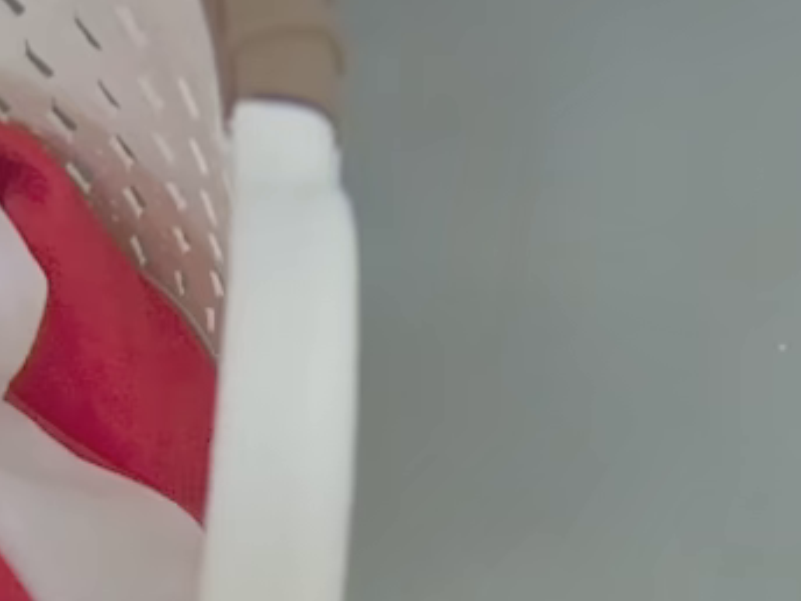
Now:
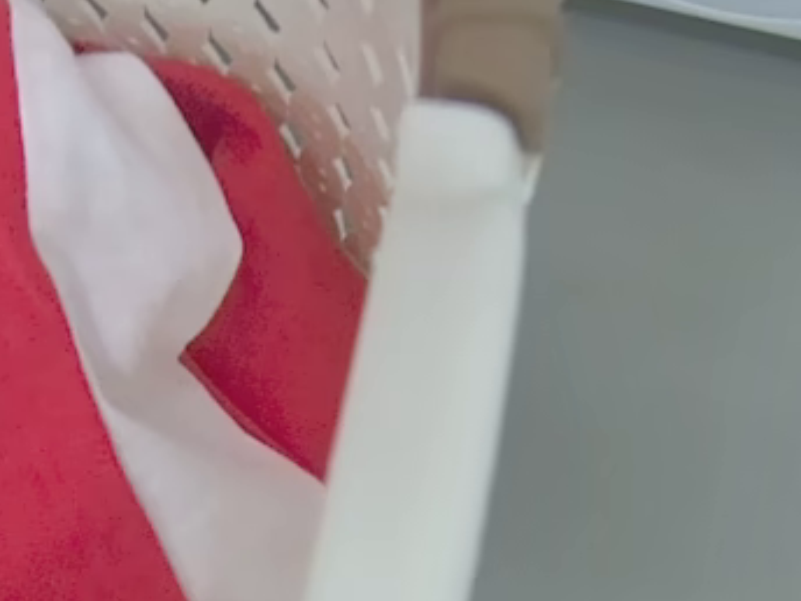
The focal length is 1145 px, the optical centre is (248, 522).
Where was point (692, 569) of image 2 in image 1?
[518, 448]
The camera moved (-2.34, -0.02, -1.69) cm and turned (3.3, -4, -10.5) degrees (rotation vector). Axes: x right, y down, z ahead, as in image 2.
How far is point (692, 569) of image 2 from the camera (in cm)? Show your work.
Match in image 1: (518, 448)
Lens distortion: small
Corrected for the turn = (518, 448) rotated by (-3.3, 4, 10.5) degrees = (606, 572)
Shift in x = 606 - 692 = -86 px
Pixels from centre = 606 - 248 = 358 px
Depth = (focal length · move right - pixels from centre · move ahead) / shift = (1145 · (-2.34) - 358 · (-1.69)) / (-86) = (-2679.3 - (-605.02)) / (-86) = -2074.28 / (-86) = 24.1 cm
